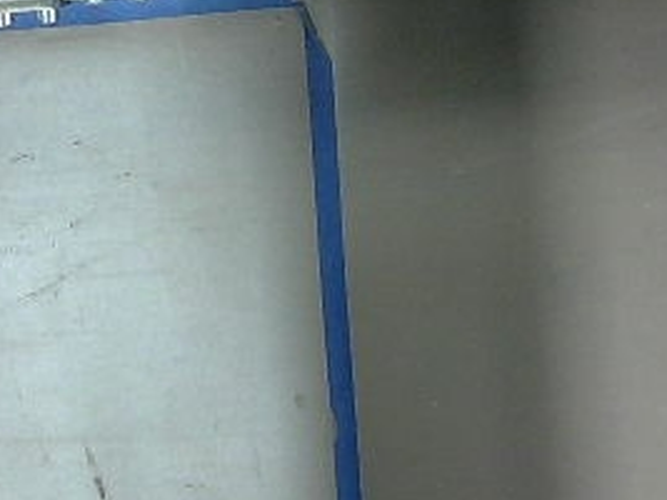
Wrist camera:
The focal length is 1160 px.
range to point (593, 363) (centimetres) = 48.5
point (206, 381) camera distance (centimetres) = 47.6
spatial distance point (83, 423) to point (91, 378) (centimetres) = 2.0
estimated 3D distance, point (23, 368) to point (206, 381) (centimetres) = 7.4
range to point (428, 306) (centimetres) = 47.4
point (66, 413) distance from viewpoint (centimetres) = 47.5
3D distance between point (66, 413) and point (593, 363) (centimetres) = 21.6
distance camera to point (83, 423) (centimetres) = 47.7
